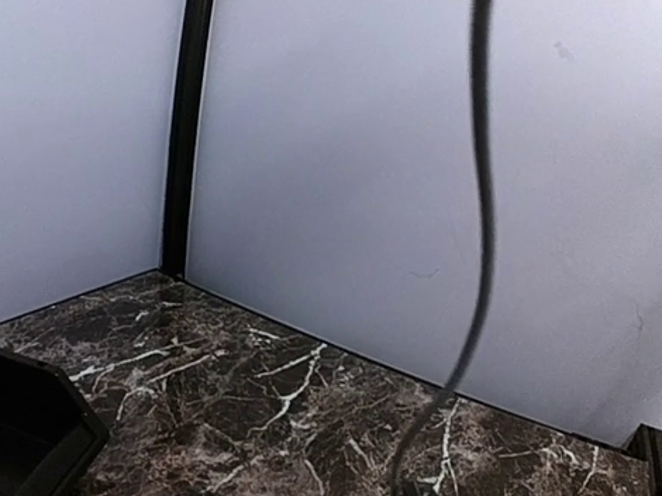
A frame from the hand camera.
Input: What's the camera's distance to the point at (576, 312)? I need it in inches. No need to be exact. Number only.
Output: 20
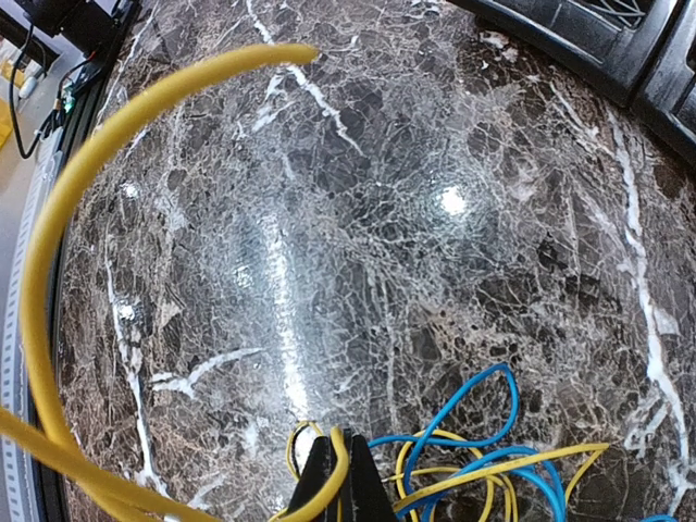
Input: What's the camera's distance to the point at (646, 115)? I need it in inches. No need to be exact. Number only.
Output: 4
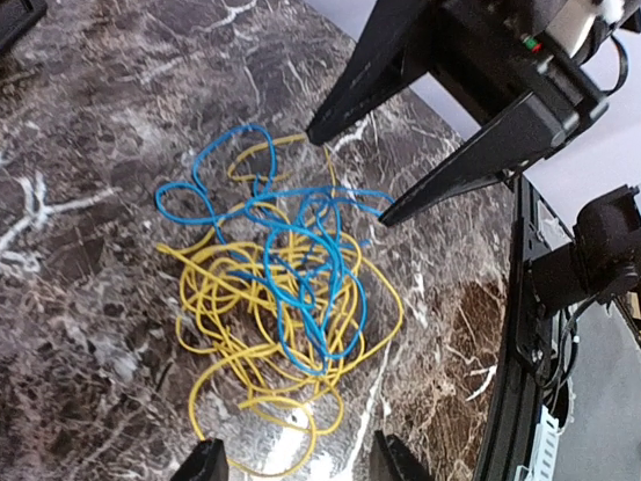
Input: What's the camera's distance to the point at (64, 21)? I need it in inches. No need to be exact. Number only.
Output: 9
